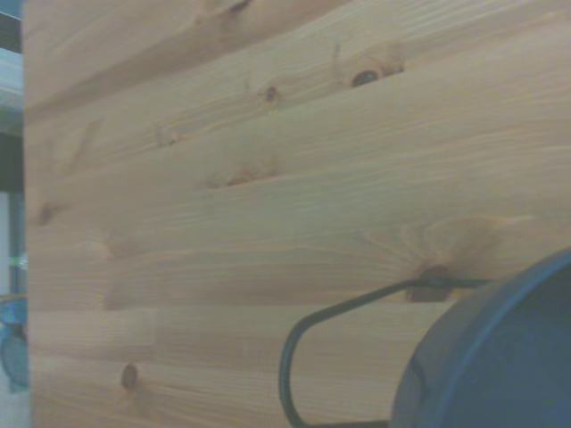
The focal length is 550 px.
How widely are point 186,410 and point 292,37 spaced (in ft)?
0.98

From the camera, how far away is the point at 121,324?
50.3 cm

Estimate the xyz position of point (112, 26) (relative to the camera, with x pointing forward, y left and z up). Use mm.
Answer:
(543, 168, 188)

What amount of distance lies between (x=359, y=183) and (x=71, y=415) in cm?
39.0

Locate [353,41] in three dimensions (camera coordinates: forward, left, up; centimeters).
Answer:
(36.2, -4.6, 11.5)

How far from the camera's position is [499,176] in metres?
0.30

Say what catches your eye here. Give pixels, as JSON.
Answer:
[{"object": "curved rack wire", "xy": [291, 357]}]

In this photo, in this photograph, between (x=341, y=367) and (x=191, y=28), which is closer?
(x=341, y=367)

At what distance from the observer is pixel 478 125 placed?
30.5 cm

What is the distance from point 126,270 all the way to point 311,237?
0.697 feet

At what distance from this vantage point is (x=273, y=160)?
1.310 feet

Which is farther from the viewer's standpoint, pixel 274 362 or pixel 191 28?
pixel 191 28

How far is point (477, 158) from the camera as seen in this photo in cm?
30.4

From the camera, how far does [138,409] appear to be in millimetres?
479

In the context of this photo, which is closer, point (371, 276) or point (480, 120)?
point (480, 120)

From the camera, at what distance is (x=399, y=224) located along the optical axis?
331 mm

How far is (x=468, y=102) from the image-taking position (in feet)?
1.02

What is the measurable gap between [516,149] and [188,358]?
0.956 ft
